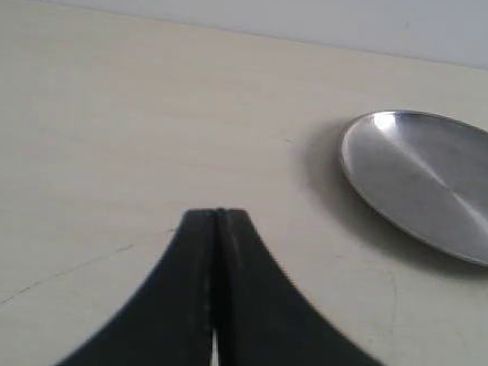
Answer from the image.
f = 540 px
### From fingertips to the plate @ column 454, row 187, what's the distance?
~41.8 centimeters

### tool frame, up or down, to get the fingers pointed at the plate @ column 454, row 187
down

